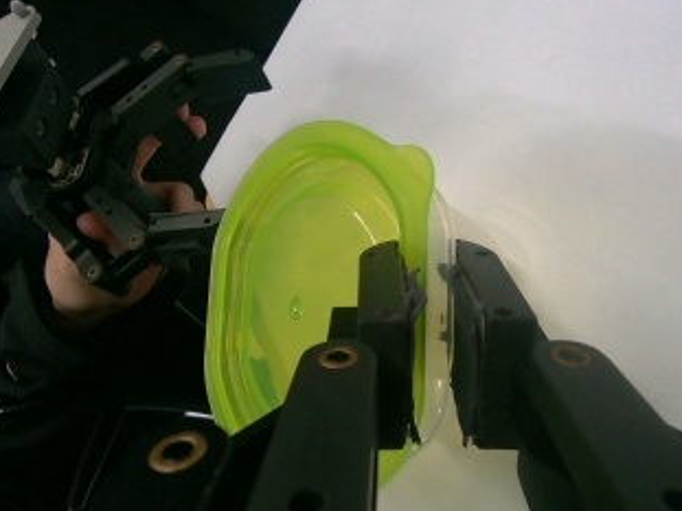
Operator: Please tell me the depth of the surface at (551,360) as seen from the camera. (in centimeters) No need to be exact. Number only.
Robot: 7
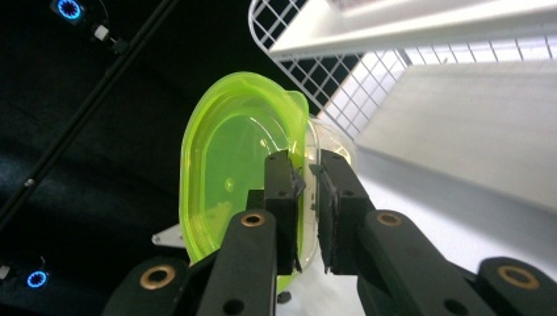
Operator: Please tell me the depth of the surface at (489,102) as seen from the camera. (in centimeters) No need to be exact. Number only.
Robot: 31
